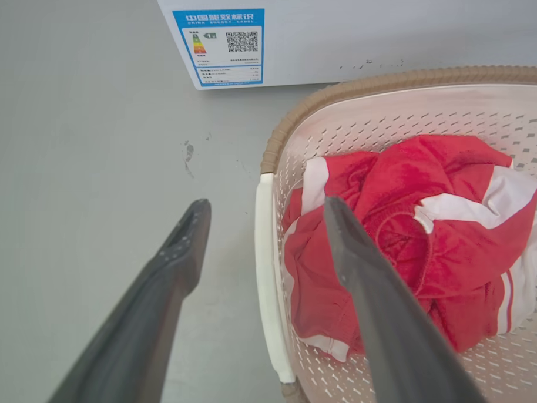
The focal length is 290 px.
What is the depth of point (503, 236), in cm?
25.8
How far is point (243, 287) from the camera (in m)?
0.318
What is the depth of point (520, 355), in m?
0.240
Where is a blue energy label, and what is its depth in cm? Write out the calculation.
Pixel: (218, 45)
Opposite edges: (185, 49), (263, 47)
Span in the image = √((263 - 185)² + (49 - 47)²) = 78 px
Physical span ≈ 7.3 cm
Depth = focal length × physical span / span in the image = 290 × 7.3 / 78 = 27.1 cm
